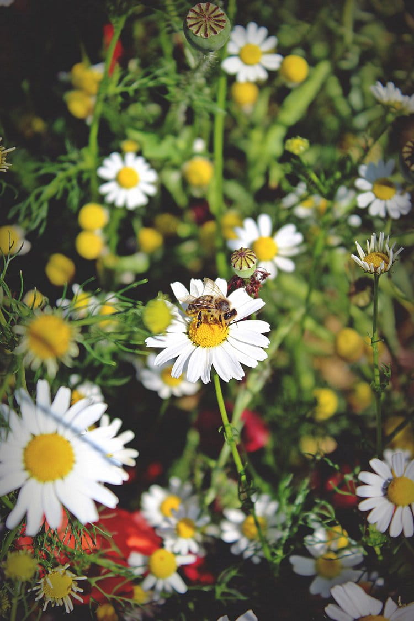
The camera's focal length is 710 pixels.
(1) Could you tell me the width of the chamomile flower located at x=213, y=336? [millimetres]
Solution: About 30 millimetres, judging by the image.
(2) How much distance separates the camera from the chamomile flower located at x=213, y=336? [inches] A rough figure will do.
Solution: Estimated at 7 inches.
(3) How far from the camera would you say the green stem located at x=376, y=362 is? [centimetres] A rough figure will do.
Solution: Looks like 17 centimetres.
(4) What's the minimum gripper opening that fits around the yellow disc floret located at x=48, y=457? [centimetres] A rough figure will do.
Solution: About 1 centimetre across.
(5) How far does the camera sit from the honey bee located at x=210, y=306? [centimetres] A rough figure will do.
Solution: Roughly 17 centimetres from the viewpoint.
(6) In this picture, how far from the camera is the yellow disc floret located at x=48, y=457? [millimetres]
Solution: That's 162 millimetres.
